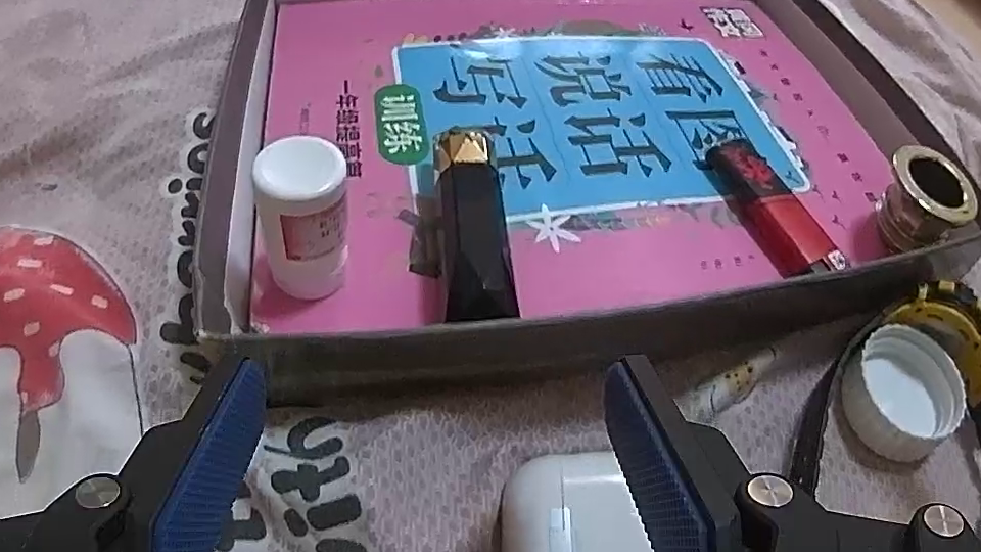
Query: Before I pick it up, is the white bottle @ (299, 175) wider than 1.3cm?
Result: yep
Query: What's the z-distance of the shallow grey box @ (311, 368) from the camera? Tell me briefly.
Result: Estimated at 16.5cm.
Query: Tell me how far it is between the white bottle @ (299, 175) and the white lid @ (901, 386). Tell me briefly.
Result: That's roughly 22.4cm.
